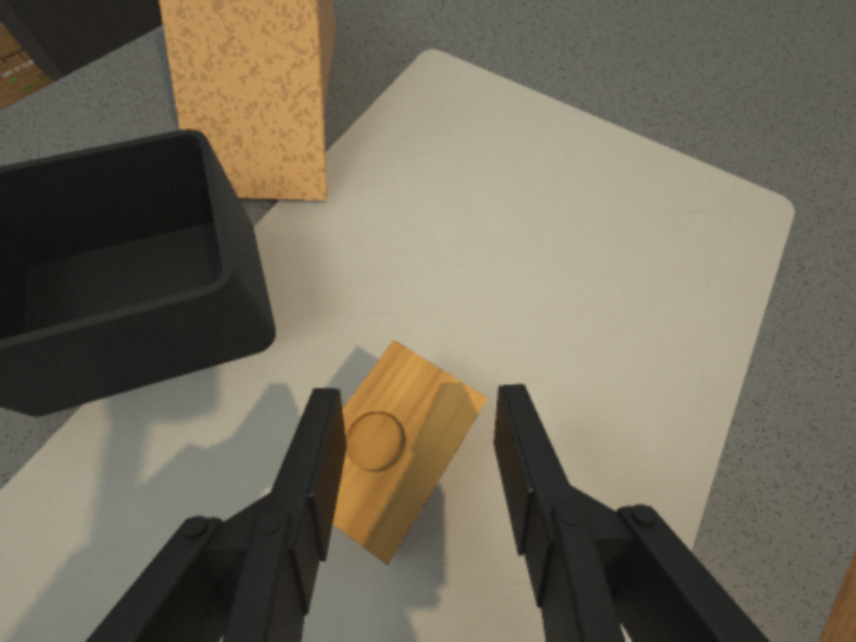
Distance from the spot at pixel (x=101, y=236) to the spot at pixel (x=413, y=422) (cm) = 19.5
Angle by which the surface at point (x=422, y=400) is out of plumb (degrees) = 90
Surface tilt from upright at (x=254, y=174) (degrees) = 44
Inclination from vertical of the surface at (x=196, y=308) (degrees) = 0
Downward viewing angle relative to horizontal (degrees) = 65
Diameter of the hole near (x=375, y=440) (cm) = 2.2
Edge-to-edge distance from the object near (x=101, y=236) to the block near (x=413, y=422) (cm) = 6.0
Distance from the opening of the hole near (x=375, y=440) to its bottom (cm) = 0.5
